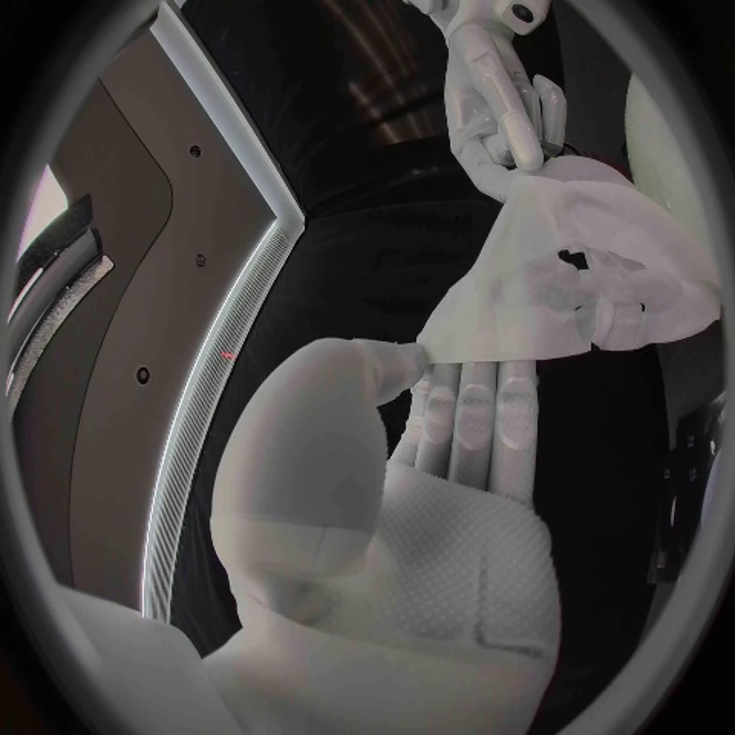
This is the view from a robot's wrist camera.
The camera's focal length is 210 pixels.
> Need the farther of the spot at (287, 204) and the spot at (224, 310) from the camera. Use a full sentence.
In this photo, of the spot at (287, 204) and the spot at (224, 310), the more distant one is the spot at (287, 204).
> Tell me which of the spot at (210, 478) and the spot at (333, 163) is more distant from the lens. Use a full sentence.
Of the spot at (210, 478) and the spot at (333, 163), the more remote from the camera is the spot at (333, 163).
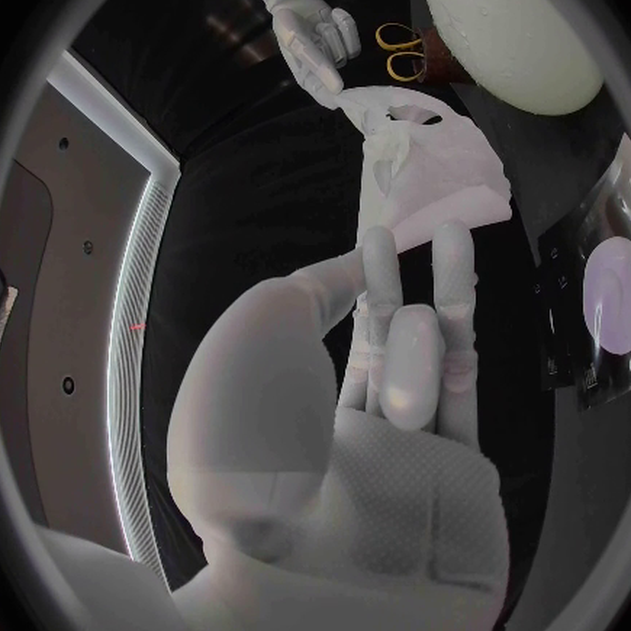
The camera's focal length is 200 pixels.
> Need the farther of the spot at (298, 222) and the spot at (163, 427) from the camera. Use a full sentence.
In this photo, of the spot at (298, 222) and the spot at (163, 427), the more distant one is the spot at (163, 427).
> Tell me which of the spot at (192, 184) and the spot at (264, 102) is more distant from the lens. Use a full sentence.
Of the spot at (192, 184) and the spot at (264, 102), the more remote from the camera is the spot at (192, 184).
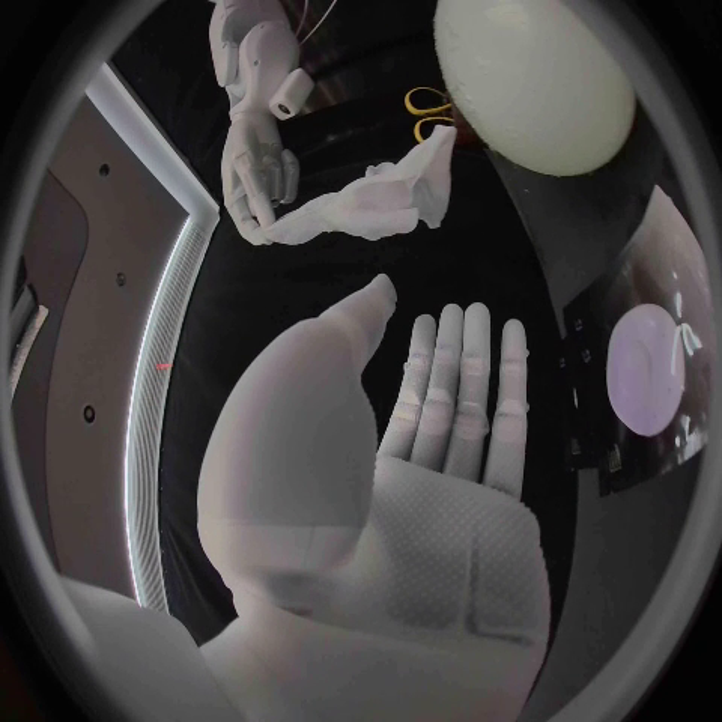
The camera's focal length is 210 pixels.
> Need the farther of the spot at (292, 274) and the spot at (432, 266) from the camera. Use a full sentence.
In this photo, of the spot at (292, 274) and the spot at (432, 266), the more distant one is the spot at (292, 274).
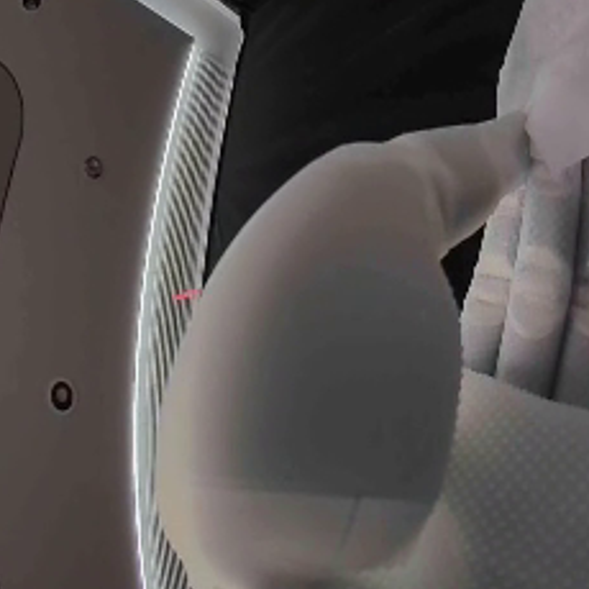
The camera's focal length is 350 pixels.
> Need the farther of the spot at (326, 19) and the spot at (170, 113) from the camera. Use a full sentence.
In this photo, of the spot at (326, 19) and the spot at (170, 113), the more distant one is the spot at (170, 113).
